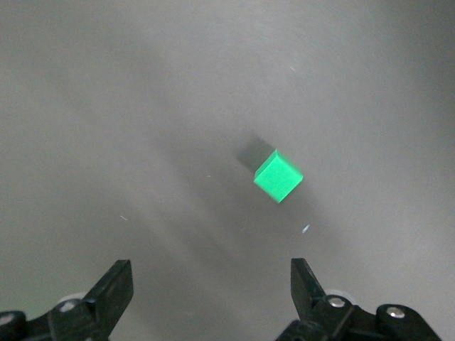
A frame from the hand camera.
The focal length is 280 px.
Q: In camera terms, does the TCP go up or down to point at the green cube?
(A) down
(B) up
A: (B) up
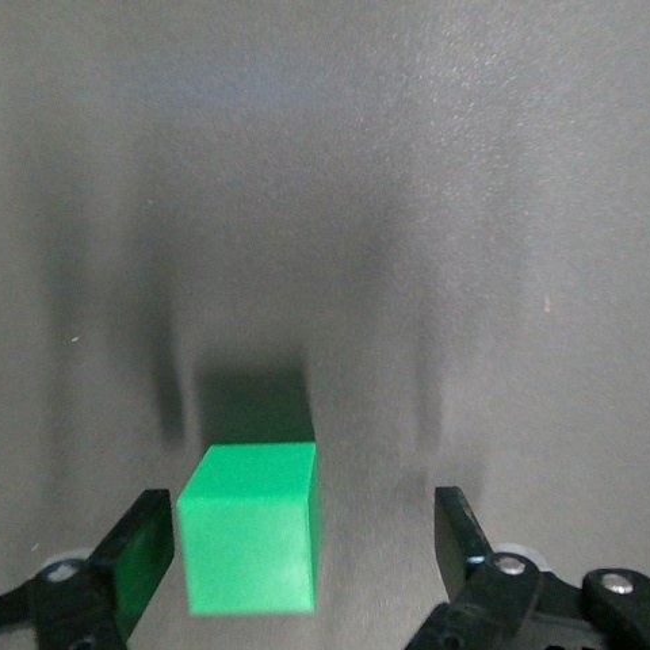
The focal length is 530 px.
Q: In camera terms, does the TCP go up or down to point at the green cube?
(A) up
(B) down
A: (A) up
